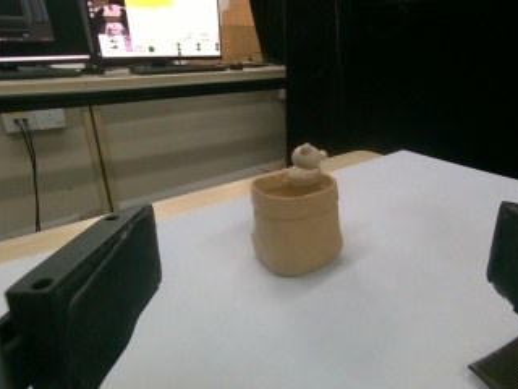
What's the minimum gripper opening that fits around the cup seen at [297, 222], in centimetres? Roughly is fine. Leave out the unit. 7
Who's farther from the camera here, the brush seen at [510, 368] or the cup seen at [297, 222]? cup
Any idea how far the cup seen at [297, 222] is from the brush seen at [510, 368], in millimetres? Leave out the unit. 171
